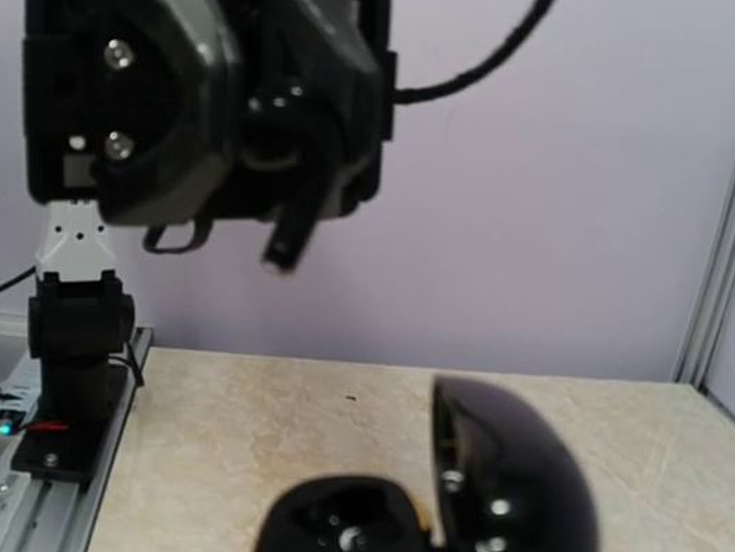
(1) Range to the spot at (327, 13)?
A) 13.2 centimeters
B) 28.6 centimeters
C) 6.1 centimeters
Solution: A)
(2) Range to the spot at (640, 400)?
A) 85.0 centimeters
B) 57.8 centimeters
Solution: A)
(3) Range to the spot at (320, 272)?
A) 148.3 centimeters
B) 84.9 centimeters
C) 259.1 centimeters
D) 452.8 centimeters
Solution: B)
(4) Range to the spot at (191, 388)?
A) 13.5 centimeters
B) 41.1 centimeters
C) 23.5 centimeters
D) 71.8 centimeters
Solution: D)
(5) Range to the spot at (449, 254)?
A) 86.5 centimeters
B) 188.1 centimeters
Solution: A)
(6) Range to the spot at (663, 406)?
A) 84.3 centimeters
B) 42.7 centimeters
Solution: A)
